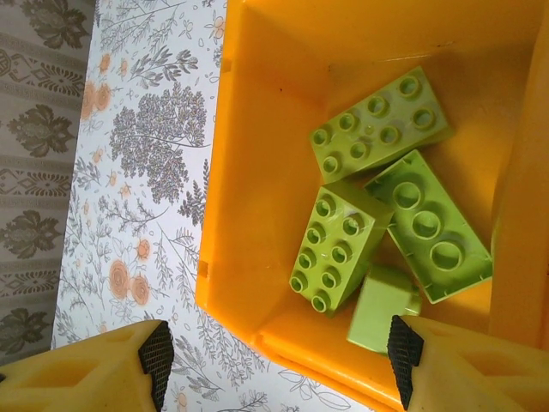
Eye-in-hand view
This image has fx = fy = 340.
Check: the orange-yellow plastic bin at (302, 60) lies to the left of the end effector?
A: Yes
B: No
B
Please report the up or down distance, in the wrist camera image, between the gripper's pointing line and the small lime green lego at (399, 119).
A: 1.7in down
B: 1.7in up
B
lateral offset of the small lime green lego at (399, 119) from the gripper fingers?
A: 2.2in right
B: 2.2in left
A
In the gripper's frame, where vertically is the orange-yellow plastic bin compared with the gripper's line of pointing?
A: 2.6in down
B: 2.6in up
B
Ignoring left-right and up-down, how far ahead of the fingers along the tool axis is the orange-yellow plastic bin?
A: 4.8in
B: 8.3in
A
